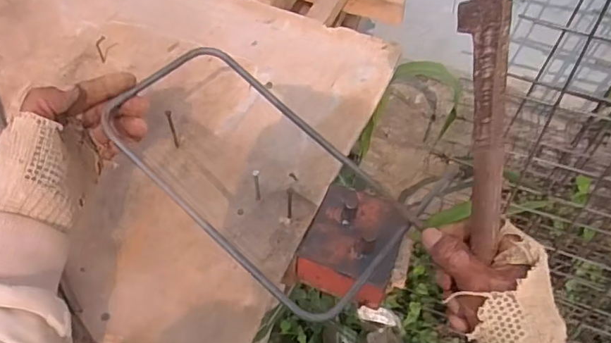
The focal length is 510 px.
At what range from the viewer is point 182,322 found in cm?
45.0

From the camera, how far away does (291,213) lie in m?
0.530

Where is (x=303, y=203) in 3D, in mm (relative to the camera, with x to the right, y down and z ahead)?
(-2, 33, 539)

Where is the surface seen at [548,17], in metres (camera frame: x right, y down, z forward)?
(0.557, -0.354, 1.179)

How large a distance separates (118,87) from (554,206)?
129.1 centimetres

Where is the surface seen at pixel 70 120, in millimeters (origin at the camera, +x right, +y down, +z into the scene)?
(-192, -42, 415)

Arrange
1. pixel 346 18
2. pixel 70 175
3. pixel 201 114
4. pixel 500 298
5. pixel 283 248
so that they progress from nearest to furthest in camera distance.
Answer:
pixel 500 298, pixel 70 175, pixel 283 248, pixel 201 114, pixel 346 18

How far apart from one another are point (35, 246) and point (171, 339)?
140 mm

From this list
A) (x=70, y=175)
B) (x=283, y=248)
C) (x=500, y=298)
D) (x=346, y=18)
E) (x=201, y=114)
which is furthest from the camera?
(x=346, y=18)

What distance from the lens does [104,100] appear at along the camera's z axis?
0.421 meters

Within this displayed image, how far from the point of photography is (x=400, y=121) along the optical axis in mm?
1508

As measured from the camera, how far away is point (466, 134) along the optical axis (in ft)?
4.669

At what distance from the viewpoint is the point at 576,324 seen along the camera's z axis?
1493mm

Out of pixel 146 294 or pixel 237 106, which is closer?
pixel 146 294

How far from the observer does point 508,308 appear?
0.353 m

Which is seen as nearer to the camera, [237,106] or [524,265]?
[524,265]

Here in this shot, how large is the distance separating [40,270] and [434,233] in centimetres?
30.5

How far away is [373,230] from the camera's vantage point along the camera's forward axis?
52.7 centimetres

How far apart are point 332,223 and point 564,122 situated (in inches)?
44.11

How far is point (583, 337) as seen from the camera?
1.522 meters

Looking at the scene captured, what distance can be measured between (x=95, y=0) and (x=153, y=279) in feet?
1.458

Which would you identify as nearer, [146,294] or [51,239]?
[51,239]

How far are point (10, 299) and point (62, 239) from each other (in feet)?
0.197
